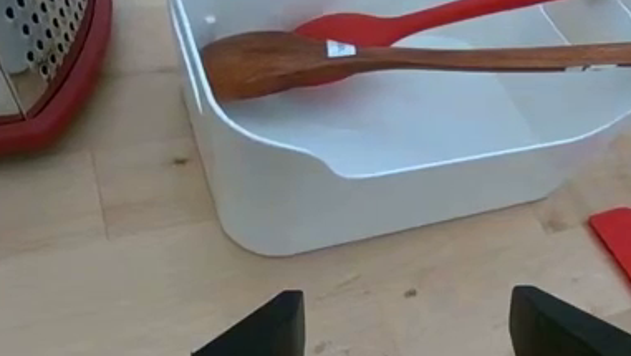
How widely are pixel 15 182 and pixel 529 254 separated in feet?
0.748

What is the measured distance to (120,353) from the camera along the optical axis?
192mm

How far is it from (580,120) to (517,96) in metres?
0.045

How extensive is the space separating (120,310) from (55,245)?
0.038 meters

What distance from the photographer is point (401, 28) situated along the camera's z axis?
257 millimetres

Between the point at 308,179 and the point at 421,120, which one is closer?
the point at 308,179

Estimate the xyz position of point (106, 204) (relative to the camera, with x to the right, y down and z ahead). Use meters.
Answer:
(-0.086, 0.011, 0.228)

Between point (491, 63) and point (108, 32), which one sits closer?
point (491, 63)

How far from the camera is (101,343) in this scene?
0.193 metres

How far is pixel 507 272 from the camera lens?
24.0cm

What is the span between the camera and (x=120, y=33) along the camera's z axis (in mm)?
292

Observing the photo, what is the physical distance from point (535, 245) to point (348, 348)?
0.110m

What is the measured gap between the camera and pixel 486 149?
286mm

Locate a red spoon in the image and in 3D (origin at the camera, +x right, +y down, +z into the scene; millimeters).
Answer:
(499,0), at (82, -79, 238)

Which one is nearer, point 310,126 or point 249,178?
point 249,178

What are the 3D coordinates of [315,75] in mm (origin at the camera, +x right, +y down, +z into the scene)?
(1, -47, 253)

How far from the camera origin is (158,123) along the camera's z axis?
0.259m

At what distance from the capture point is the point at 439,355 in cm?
21.0

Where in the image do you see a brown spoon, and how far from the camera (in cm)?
[433, 58], 24.0 cm
